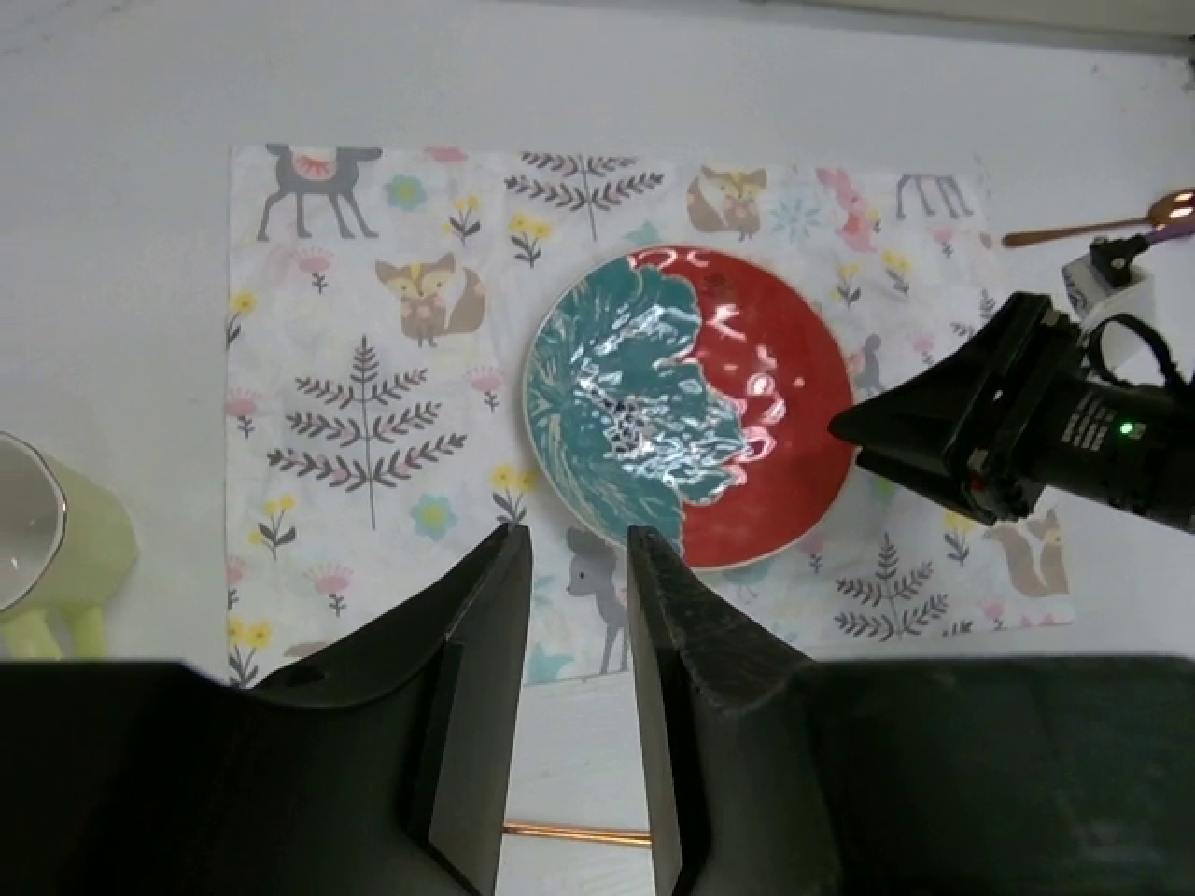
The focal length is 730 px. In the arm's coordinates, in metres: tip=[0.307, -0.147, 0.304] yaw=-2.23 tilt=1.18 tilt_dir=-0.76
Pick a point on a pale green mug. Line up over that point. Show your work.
Pale green mug: pixel (56, 542)
Going straight down, the gripper lands at: (485, 622)
Gap right in the picture ~ -0.176 m
Gap up in the picture ~ 0.023 m
Picture right, in the arm's axes = (cos(yaw), sin(yaw)) = (cos(-2.23), sin(-2.23)) = (-0.612, -0.790)
Picture up, in the arm's axes = (-sin(yaw), cos(yaw)) = (0.790, -0.612)
Move = gap right * picture right + gap up * picture up = -0.176 * (-0.612, -0.790) + 0.023 * (0.790, -0.612) = (0.126, 0.125) m
New position = tip + move = (0.307, -0.147) + (0.126, 0.125) = (0.433, -0.022) m
Length of the move = sqrt(0.126**2 + 0.125**2) = 0.177 m
Lined up to begin with (within 0.02 m)? 0.177 >= 0.02, so no
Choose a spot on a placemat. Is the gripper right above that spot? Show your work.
Placemat: pixel (355, 318)
Going straight down, the gripper lands at: (485, 622)
Gap right in the picture ~ -0.086 m
Gap up in the picture ~ 0.181 m
Picture right, in the arm's axes = (cos(yaw), sin(yaw)) = (cos(-2.23), sin(-2.23)) = (-0.612, -0.790)
Picture up, in the arm's axes = (-sin(yaw), cos(yaw)) = (0.790, -0.612)
Move = gap right * picture right + gap up * picture up = -0.086 * (-0.612, -0.790) + 0.181 * (0.790, -0.612) = (0.196, -0.043) m
New position = tip + move = (0.307, -0.147) + (0.196, -0.043) = (0.503, -0.190) m
Length of the move = sqrt(0.196**2 + (-0.043)**2) = 0.201 m
Lined up (within 0.02 m)? 0.201 >= 0.02, so no
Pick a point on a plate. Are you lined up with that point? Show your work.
Plate: pixel (682, 402)
Going straight down, the gripper lands at: (485, 622)
Gap right in the picture ~ 0.121 m
Gap up in the picture ~ 0.139 m
Picture right, in the arm's axes = (cos(yaw), sin(yaw)) = (cos(-2.23), sin(-2.23)) = (-0.612, -0.790)
Picture up, in the arm's axes = (-sin(yaw), cos(yaw)) = (0.790, -0.612)
Move = gap right * picture right + gap up * picture up = 0.121 * (-0.612, -0.790) + 0.139 * (0.790, -0.612) = (0.036, -0.181) m
New position = tip + move = (0.307, -0.147) + (0.036, -0.181) = (0.343, -0.328) m
Length of the move = sqrt(0.036**2 + (-0.181)**2) = 0.185 m
Lined up (within 0.02 m)? 0.185 >= 0.02, so no
